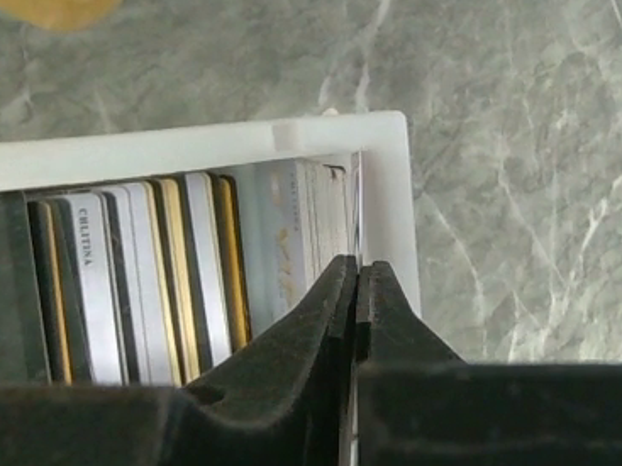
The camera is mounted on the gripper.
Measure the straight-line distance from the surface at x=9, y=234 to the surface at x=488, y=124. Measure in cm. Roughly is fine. 19 centimetres.
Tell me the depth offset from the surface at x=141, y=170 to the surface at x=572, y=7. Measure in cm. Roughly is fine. 12 centimetres.
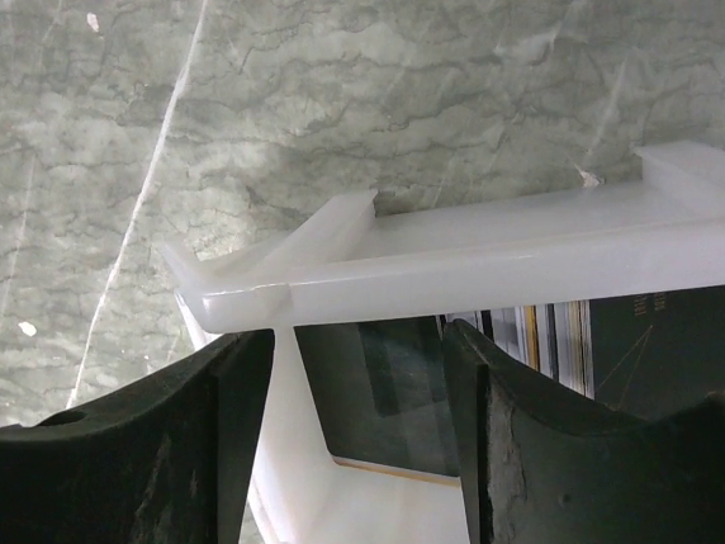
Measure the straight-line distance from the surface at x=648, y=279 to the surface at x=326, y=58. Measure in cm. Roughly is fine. 11 centimetres.
